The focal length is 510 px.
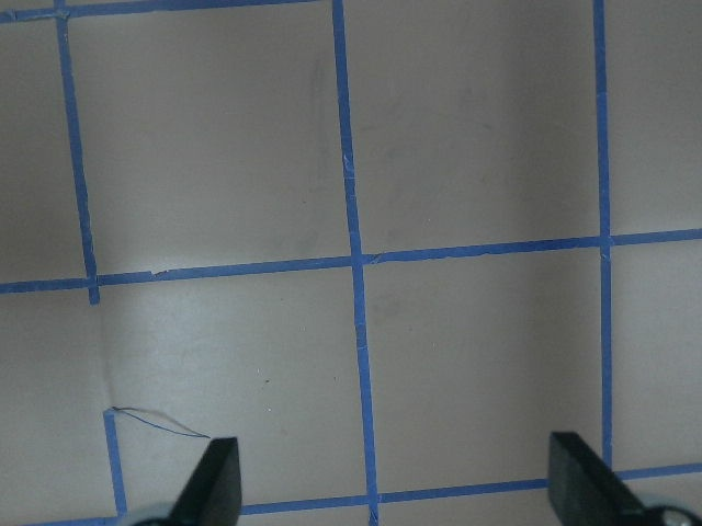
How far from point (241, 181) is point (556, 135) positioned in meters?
0.294

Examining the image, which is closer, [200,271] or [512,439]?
[200,271]

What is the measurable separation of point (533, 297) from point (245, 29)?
36.4 centimetres

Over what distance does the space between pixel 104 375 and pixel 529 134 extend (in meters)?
0.459

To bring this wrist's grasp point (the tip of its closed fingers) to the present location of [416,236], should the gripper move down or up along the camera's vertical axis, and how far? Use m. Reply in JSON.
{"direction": "up", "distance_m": 0.083}

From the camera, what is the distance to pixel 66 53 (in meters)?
0.449

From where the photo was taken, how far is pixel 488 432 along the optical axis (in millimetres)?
506

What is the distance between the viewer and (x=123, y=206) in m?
0.467

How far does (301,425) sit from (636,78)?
45.6cm

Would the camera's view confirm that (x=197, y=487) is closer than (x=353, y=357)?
Yes

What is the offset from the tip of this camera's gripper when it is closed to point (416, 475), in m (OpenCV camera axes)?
(0.051, 0.154, 0.348)

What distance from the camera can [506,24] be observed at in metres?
0.461

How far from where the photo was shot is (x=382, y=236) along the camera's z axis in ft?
1.571

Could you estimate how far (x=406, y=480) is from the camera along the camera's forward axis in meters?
0.508

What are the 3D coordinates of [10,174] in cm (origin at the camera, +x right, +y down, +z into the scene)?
(-31.0, -8.0, 45.9)

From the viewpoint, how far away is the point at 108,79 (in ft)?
1.486

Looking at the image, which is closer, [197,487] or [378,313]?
[197,487]

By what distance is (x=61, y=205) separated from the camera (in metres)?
0.464

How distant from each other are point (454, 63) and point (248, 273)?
10.64 inches

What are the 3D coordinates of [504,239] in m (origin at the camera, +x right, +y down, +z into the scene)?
(0.143, -0.022, 0.484)

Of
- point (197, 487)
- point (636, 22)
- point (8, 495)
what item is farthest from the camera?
point (8, 495)

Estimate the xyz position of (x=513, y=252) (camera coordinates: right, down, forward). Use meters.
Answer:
(0.153, -0.010, 0.486)

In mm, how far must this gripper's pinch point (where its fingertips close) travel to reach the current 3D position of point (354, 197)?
336

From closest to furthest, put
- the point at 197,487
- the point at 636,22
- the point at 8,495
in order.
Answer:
the point at 197,487, the point at 636,22, the point at 8,495

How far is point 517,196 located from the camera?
18.88 inches

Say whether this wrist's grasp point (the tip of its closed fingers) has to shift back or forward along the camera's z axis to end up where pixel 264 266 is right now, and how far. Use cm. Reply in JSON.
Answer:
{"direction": "forward", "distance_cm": 31.8}

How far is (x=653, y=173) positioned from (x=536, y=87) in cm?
13.9
